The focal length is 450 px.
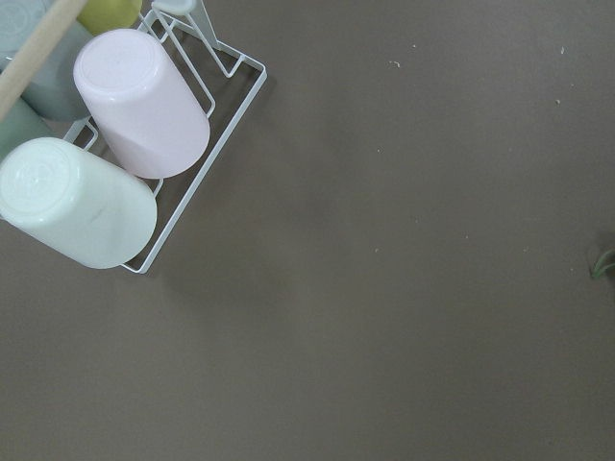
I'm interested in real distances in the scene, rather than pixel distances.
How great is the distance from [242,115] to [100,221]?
0.196 meters

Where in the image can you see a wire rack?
(204,170)

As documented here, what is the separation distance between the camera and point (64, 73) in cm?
30.3

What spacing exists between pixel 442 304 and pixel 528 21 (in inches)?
11.69

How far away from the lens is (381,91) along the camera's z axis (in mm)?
432

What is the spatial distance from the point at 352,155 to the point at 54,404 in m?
0.343

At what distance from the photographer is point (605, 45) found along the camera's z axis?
1.444ft

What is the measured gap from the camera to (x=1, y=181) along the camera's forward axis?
0.826ft

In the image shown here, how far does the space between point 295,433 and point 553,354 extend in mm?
234

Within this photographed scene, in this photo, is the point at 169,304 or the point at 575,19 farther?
the point at 575,19

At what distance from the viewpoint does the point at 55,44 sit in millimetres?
271

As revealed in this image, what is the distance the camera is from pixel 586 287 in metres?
0.399

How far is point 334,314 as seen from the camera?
1.297 feet

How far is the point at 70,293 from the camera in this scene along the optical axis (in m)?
0.398

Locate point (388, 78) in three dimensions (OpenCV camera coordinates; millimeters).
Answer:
(78, -151, 434)

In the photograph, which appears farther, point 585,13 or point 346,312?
point 585,13

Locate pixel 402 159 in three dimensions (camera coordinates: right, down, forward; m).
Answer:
(0.088, -0.069, 0.420)
